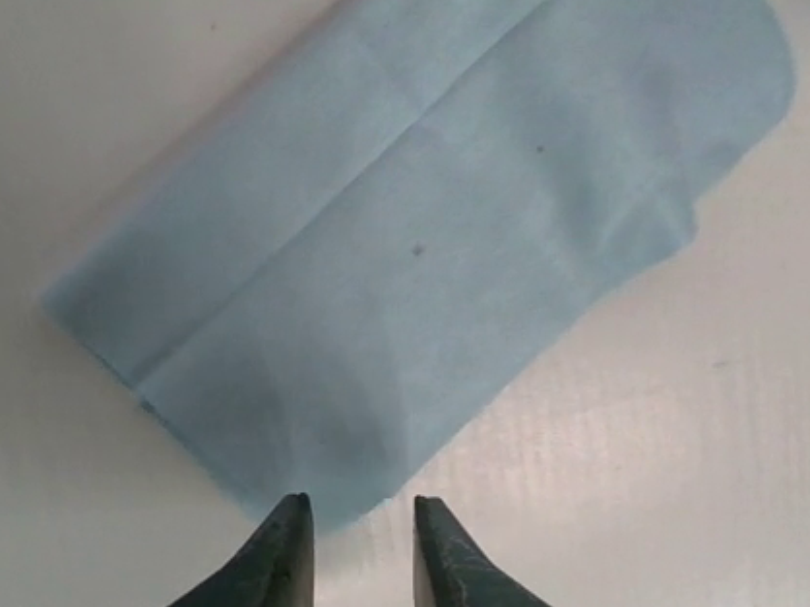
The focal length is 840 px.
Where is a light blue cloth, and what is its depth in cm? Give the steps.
Position in the image: (471, 152)
Edges: (308, 40), (570, 323)
Span in pixels = sqrt((570 - 308)^2 + (323 - 40)^2) = 386 px
Physical span ≈ 7.0 cm
Depth = focal length * physical span / span in pixels = 840 * 7.0 / 386 = 15.2 cm
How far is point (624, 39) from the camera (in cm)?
14.9
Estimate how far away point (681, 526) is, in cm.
18.2
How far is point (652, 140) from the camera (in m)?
0.156
